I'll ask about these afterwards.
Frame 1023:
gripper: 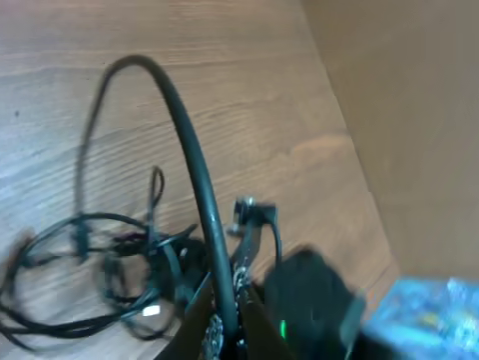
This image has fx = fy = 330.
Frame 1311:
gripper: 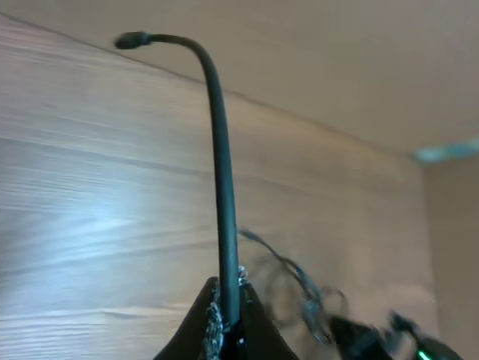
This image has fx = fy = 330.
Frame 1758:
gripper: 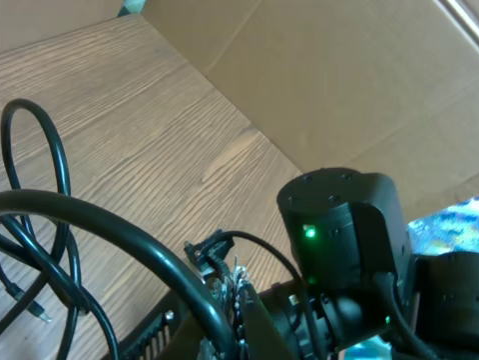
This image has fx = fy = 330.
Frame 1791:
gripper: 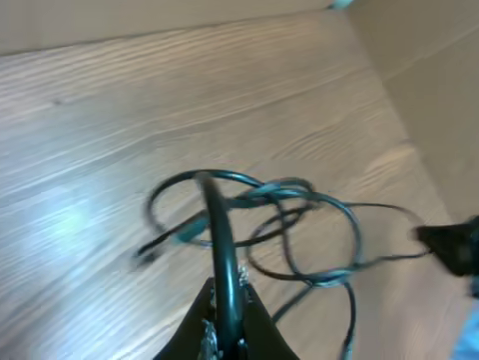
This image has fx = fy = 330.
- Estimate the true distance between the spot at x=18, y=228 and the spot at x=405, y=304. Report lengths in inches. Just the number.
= 26.9
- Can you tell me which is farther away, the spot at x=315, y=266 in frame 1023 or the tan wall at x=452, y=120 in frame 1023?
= tan wall at x=452, y=120 in frame 1023
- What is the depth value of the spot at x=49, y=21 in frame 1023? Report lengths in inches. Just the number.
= 17.1
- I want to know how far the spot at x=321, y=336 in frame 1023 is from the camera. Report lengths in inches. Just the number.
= 8.4
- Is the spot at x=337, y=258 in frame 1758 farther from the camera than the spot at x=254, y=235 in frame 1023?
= No.
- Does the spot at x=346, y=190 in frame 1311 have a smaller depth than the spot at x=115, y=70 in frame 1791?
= No.
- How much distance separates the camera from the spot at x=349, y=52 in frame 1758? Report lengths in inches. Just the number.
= 24.9
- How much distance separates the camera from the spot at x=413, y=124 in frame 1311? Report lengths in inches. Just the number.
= 30.6
